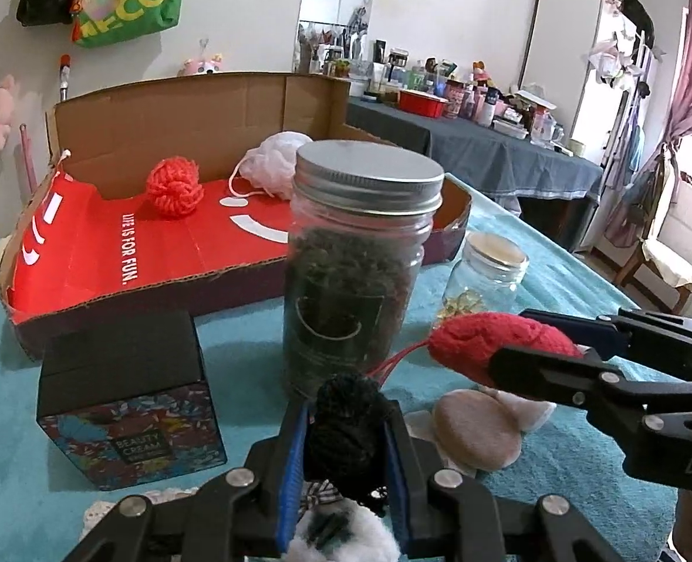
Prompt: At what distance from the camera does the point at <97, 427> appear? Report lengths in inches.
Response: Roughly 3.8 inches from the viewpoint.

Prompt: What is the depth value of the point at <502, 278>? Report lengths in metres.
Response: About 0.187 metres.

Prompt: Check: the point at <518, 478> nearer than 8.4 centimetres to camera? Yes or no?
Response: No.

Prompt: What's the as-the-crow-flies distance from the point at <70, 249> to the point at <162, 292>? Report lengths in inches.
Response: Somewhere around 5.5 inches.

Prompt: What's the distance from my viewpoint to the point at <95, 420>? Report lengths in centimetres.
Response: 9.4 centimetres or so.

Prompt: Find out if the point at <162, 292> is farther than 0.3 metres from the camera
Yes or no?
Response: No.

